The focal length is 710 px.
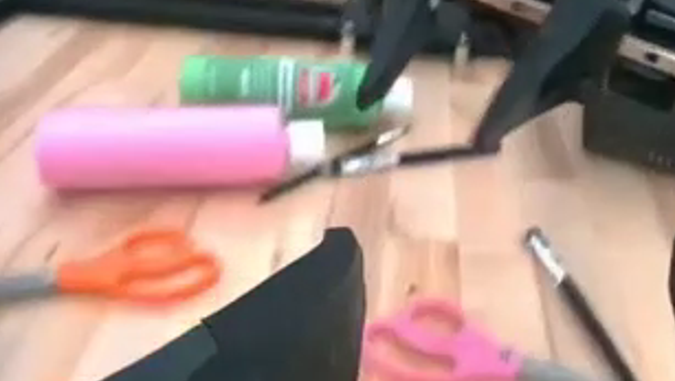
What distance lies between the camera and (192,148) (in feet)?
1.448

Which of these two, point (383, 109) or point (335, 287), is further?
point (383, 109)

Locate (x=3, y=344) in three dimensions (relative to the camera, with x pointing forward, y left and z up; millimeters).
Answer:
(359, 148, -69)

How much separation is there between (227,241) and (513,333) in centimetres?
16.9

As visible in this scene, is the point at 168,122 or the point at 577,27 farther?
the point at 168,122

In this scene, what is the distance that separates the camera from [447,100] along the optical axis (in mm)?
580

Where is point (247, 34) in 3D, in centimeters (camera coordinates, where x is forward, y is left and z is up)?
(68.1, 8.1, 14.6)

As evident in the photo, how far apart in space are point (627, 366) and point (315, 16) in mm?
467

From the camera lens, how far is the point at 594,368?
34.1 centimetres

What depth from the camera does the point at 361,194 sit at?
46.4 centimetres

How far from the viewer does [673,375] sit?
335mm

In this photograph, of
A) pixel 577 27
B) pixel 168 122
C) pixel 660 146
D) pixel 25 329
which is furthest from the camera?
pixel 660 146

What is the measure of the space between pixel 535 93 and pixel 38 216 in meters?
0.306

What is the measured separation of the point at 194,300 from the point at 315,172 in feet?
0.439

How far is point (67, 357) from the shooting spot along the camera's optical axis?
352 mm

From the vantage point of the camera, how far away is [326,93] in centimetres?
51.1

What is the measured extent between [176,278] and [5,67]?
305 millimetres

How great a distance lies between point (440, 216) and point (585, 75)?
184 millimetres

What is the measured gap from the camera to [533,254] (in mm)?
415

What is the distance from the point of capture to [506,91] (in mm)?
253

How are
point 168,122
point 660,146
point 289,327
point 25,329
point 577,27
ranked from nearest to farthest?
1. point 289,327
2. point 577,27
3. point 25,329
4. point 168,122
5. point 660,146

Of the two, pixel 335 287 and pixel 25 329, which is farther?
pixel 25 329

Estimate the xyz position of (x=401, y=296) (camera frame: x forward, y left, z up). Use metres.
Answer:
(0.386, -0.035, -0.056)
